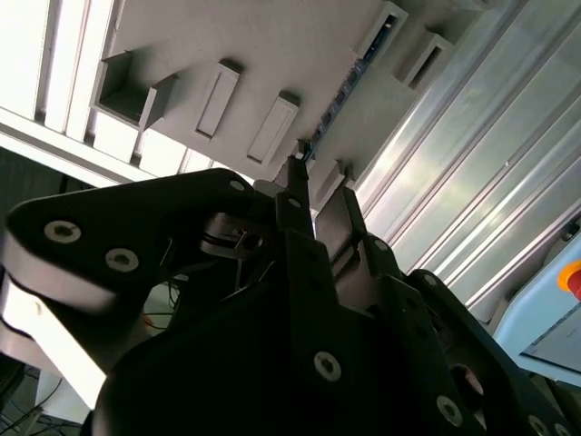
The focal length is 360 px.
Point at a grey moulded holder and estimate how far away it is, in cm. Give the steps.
Position in the image: (138, 108)
Edges: (97, 73), (165, 105)
Apparent span = √((165 − 97)² + (105 − 73)²) = 75 px
True span ≈ 4.8 cm
Distance = focal length × true span ÷ apparent span = 360 × 4.8 ÷ 75 = 23.0 cm
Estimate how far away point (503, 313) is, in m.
0.344
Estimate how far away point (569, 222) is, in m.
0.316
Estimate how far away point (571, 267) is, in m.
0.300
